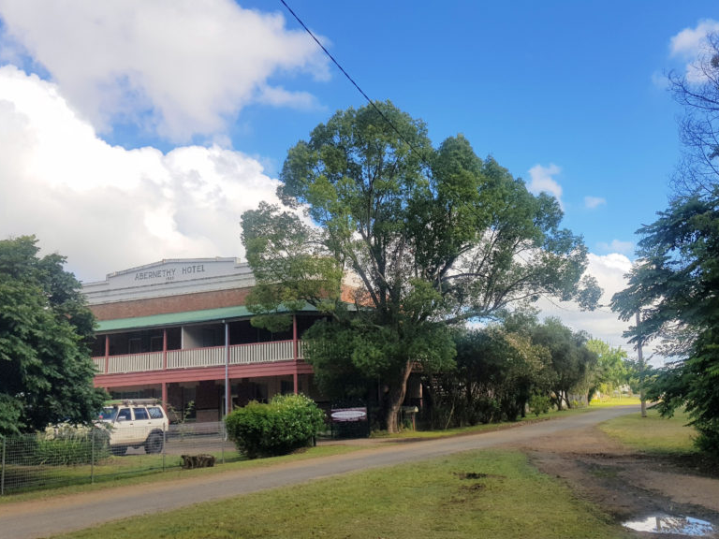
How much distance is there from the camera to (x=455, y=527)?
26.4ft

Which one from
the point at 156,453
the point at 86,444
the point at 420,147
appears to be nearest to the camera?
the point at 86,444

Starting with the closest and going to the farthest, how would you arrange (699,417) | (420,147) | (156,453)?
(699,417), (156,453), (420,147)

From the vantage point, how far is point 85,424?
16698 millimetres

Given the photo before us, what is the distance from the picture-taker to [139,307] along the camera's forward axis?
3756 cm

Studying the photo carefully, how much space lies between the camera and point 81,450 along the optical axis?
16782mm

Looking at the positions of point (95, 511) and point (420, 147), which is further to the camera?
point (420, 147)

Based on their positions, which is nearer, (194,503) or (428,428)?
(194,503)

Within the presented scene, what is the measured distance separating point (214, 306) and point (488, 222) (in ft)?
53.4

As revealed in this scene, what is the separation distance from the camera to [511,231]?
26.8 metres

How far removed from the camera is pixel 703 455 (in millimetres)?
14541

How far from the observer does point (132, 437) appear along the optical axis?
73.4ft

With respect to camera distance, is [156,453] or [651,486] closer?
[651,486]

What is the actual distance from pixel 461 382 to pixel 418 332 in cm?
881

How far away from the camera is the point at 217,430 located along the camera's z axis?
2092 centimetres

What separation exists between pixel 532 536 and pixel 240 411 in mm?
14285

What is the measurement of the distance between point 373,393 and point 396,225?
29.0 ft

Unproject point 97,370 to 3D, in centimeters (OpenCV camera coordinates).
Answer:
(-668, 257, 1723)

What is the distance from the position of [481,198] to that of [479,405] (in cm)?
1413

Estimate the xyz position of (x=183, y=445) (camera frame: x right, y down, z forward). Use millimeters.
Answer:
(-5241, 5283, 20036)

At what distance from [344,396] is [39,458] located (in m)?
14.8

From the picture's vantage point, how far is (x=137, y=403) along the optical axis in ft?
76.9

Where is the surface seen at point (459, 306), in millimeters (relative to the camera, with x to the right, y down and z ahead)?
(4332, 1601, 28452)
